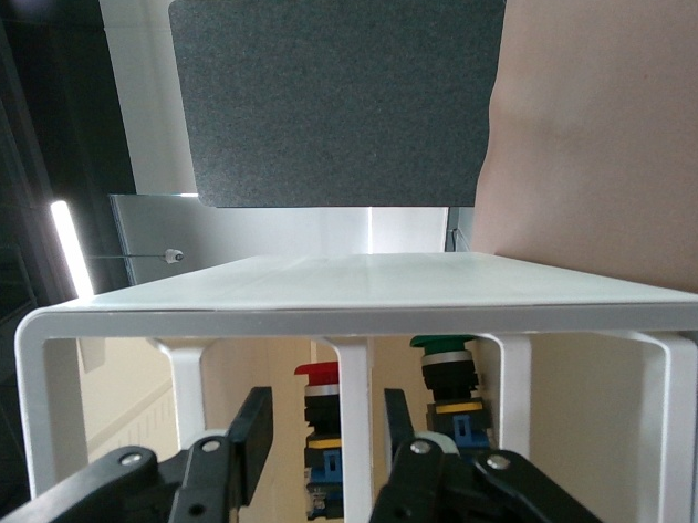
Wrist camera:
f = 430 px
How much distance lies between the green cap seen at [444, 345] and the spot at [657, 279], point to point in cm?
11.6 cm
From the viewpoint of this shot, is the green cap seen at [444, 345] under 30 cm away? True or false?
true
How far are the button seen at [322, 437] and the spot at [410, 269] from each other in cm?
13.7 cm
